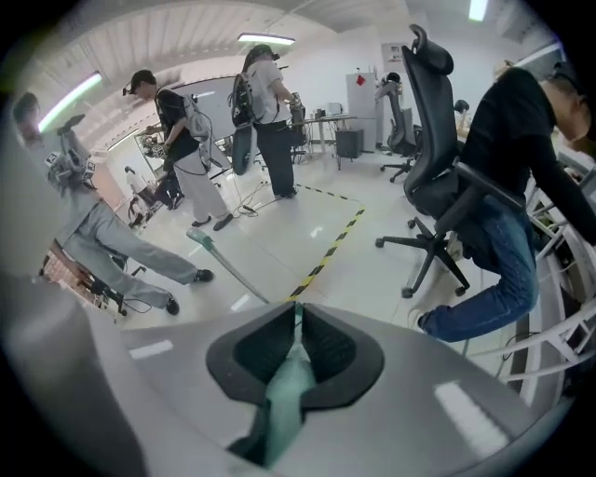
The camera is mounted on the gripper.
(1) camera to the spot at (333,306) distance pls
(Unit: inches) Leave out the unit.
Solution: 28.9
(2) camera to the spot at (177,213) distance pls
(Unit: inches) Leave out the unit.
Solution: 89.6
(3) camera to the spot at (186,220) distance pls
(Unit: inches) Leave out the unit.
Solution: 75.8
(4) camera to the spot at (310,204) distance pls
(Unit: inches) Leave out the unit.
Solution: 58.4
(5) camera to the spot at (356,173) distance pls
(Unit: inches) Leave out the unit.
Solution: 72.3
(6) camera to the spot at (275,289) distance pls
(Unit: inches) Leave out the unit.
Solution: 34.7
